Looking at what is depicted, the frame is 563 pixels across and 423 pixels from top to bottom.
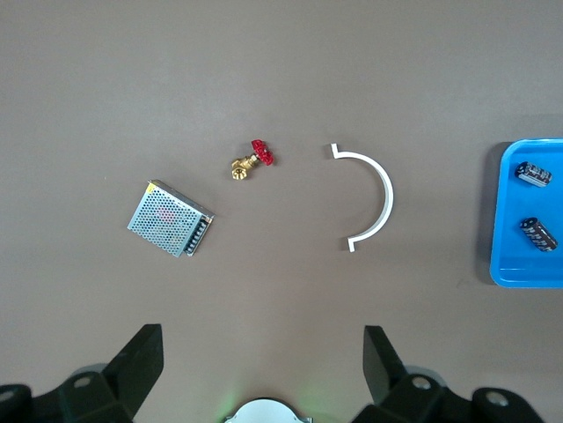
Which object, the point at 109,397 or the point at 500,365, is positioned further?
the point at 500,365

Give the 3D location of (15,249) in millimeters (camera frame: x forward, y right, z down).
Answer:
(684, -544, 70)

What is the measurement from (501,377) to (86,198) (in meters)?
0.898

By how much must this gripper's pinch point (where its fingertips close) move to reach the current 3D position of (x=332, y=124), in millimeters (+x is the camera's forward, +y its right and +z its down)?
(441, 95, -223)

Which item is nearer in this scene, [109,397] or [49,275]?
[109,397]

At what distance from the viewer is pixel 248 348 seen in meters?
0.700

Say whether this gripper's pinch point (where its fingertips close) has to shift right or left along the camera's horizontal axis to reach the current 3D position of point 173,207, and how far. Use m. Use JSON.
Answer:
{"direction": "left", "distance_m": 0.189}

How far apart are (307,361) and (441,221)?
0.384 meters

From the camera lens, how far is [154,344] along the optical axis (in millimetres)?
144

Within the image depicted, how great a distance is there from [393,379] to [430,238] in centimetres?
57.5

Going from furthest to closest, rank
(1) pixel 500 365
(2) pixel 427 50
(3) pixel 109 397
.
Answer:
(1) pixel 500 365 > (2) pixel 427 50 > (3) pixel 109 397

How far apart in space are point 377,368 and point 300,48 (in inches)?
22.57

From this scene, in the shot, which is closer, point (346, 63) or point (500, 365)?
point (346, 63)

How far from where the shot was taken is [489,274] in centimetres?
64.4

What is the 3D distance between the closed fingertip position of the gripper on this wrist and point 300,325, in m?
0.545

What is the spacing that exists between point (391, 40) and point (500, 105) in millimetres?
221

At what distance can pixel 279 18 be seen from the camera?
1.894 feet

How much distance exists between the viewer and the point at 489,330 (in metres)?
0.665

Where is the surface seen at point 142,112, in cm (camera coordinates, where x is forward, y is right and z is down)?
(61.9, -25.8, -18.8)

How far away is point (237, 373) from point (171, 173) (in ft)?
1.413

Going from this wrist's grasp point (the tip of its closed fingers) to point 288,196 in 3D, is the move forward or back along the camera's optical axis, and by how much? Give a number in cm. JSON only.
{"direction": "forward", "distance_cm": 47.0}

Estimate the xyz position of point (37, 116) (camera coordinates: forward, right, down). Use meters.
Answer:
(0.630, -0.461, -0.184)

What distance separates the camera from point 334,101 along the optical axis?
23.54 inches

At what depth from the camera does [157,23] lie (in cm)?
58.9

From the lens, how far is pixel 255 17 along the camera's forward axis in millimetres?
579

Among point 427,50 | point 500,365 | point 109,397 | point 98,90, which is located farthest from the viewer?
point 500,365

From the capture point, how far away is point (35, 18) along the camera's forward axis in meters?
0.599
